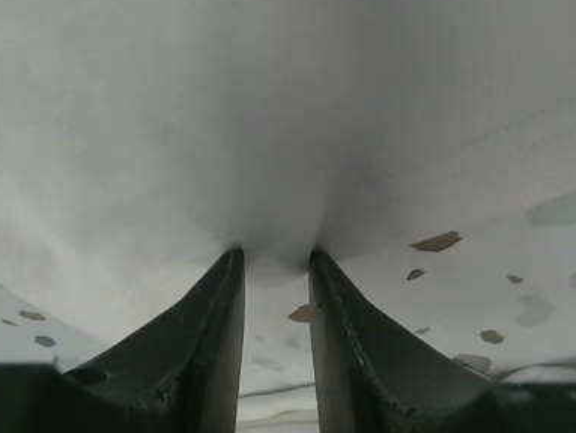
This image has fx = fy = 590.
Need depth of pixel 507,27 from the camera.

Pixel 507,27 sits about 90 mm away.

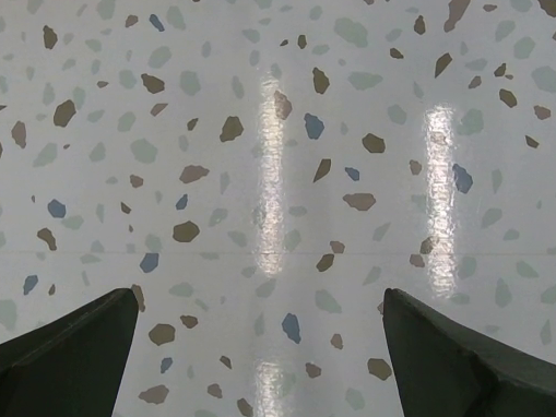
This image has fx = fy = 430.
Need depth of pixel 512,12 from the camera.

Pixel 512,12 sits about 284 mm away.

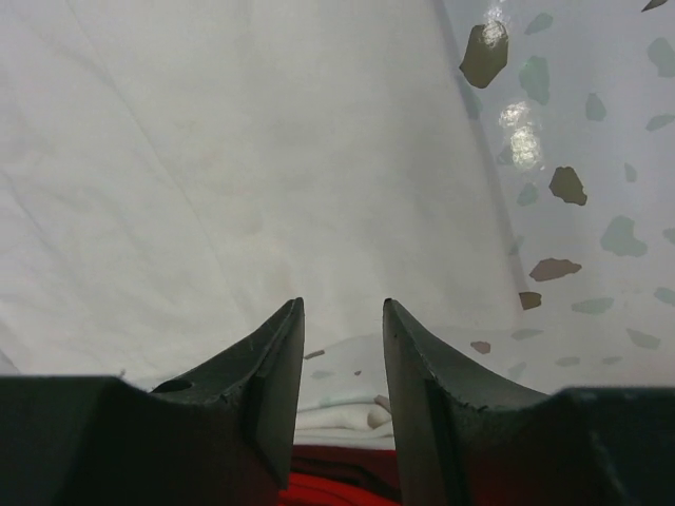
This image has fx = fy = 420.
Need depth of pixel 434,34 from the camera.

Pixel 434,34 sits about 146 mm away.

